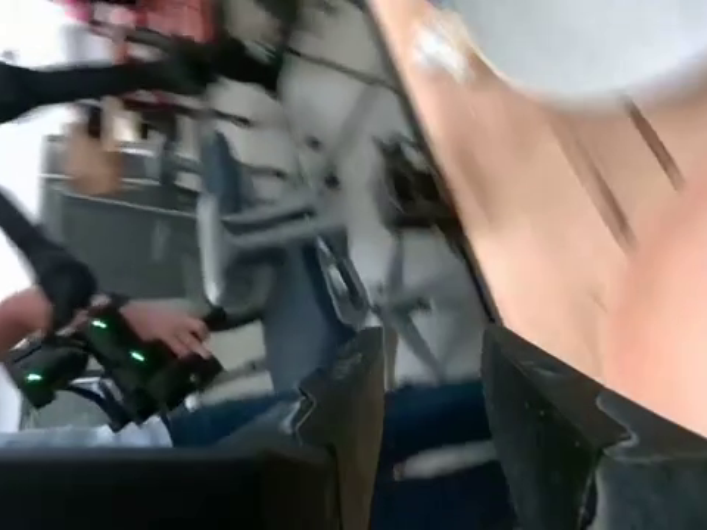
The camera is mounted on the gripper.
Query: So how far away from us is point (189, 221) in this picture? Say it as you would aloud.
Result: one thousand five hundred eighty-seven millimetres
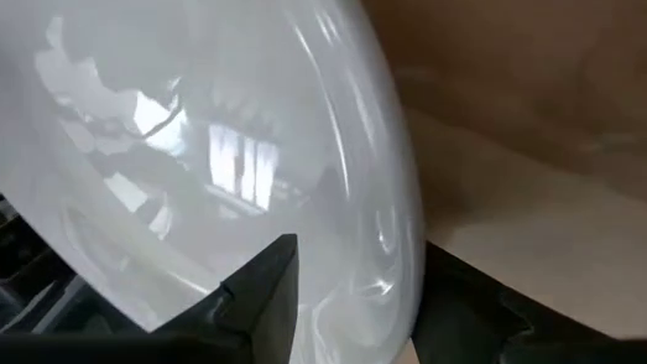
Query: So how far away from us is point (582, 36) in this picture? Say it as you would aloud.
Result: seventy millimetres
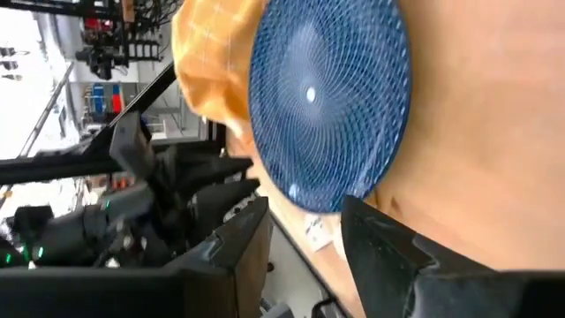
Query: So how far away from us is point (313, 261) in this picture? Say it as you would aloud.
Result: three hundred twelve millimetres
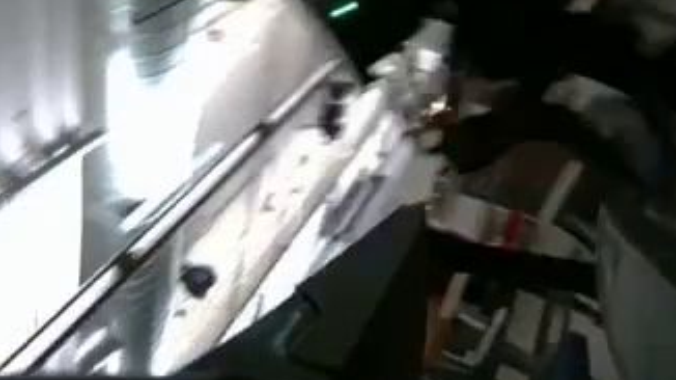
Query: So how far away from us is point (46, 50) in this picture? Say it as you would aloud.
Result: two thousand five hundred thirty-five millimetres
